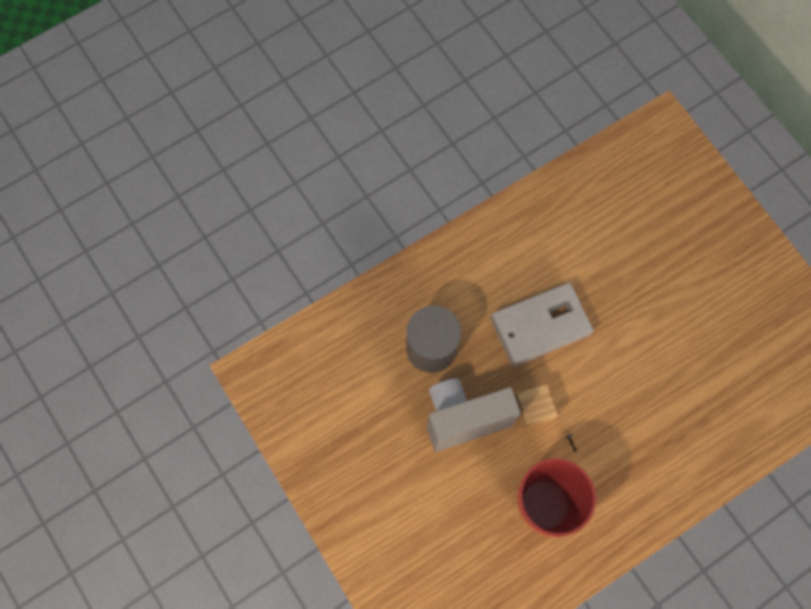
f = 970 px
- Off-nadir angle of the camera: 17 degrees
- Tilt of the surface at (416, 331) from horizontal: 0 degrees
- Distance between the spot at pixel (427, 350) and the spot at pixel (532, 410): 12.8 centimetres
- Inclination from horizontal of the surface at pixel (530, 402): 0 degrees
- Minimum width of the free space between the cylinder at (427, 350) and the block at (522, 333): 4.5 centimetres
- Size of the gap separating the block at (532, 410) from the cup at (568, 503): 5.0 centimetres
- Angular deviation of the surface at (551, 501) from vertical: 90 degrees
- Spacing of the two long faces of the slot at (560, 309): 1.3 centimetres
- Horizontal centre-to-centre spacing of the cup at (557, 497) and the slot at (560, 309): 20.8 centimetres
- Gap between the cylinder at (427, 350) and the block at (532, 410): 7.6 centimetres
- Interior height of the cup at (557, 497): 8.2 centimetres
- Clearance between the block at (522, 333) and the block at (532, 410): 3.3 centimetres
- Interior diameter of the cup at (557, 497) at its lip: 6.8 centimetres
